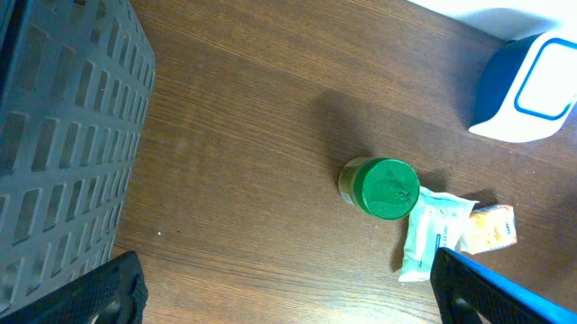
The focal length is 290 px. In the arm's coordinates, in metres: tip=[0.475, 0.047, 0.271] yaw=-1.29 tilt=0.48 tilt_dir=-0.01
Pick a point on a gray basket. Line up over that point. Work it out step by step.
Gray basket: at (78, 67)
Going straight down, the gripper lands at: (255, 189)
Gap right in the image ≈ -0.105 m
Gap up in the image ≈ 0.087 m
Image right, in the arm's axes = (cos(yaw), sin(yaw)) = (cos(-1.29), sin(-1.29)) = (0.277, -0.961)
Image up, in the arm's axes = (-sin(yaw), cos(yaw)) = (0.961, 0.277)
Move = gap right × image right + gap up × image up = -0.105 × (0.277, -0.961) + 0.087 × (0.961, 0.277) = (0.055, 0.125) m
Target = tip + move = (0.475, 0.047) + (0.055, 0.125) = (0.530, 0.172) m
Length of the move = √(0.055² + 0.125²) = 0.137 m
Lined up to begin with (within 0.02 m)? 0.137 ≥ 0.02, so no
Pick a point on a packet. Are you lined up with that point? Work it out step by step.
Packet: at (442, 211)
Going straight down, the gripper lands at: (255, 189)
Gap right in the image ≈ 0.241 m
Gap up in the image ≈ -0.026 m
Image right, in the arm's axes = (cos(yaw), sin(yaw)) = (cos(-1.29), sin(-1.29)) = (0.277, -0.961)
Image up, in the arm's axes = (-sin(yaw), cos(yaw)) = (0.961, 0.277)
Move = gap right × image right + gap up × image up = 0.241 × (0.277, -0.961) + (-0.026) × (0.961, 0.277) = (0.042, -0.239) m
Target = tip + move = (0.475, 0.047) + (0.042, -0.239) = (0.517, -0.192) m
Length of the move = √(0.042² + (-0.239)²) = 0.243 m
Lined up (within 0.02 m)? 0.243 ≥ 0.02, so no
